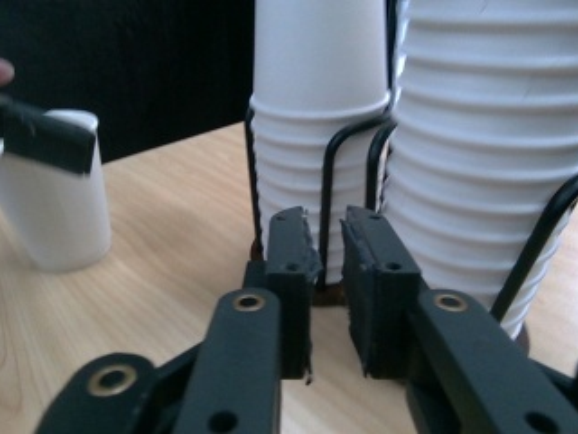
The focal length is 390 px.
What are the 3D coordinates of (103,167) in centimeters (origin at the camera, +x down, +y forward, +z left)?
(-6.2, 49.0, 23.1)

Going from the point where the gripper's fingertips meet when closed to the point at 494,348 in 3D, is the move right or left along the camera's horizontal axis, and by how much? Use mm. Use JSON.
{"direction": "right", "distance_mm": 22}

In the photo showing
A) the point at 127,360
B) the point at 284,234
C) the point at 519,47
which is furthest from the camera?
the point at 519,47

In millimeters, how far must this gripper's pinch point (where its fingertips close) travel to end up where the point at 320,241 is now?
138

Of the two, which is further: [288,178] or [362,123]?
[288,178]

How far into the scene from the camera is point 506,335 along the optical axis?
6.2 centimetres

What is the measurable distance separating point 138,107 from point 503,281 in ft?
4.04

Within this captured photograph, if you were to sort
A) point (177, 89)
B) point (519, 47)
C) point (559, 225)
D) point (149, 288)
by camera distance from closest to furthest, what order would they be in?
1. point (519, 47)
2. point (559, 225)
3. point (149, 288)
4. point (177, 89)

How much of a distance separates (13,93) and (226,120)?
655 millimetres

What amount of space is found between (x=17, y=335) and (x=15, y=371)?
3.2cm

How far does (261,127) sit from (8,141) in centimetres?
12.9

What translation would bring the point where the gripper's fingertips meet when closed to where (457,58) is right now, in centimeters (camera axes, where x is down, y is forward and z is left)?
(-6.5, 3.2, -5.3)

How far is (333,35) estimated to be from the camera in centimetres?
20.0

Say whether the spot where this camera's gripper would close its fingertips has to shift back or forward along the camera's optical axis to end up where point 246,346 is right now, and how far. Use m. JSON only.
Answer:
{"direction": "back", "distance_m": 0.052}

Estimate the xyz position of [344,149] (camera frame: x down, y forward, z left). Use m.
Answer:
(-0.039, 0.223, -0.031)

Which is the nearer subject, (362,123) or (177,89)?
(362,123)

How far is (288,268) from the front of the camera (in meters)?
0.08

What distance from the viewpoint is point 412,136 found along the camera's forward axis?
0.18 m

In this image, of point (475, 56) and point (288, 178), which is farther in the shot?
point (288, 178)

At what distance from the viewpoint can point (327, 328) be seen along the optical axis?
0.26 meters

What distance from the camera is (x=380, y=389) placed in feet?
0.72

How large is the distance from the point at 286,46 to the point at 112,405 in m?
0.19

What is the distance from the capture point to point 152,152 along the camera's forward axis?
529 millimetres

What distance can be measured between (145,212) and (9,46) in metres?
0.89

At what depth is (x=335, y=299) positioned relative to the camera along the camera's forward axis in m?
0.27

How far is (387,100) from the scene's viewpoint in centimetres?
23.4

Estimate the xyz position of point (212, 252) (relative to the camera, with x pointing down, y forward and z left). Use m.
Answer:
(0.030, 0.336, 0.065)
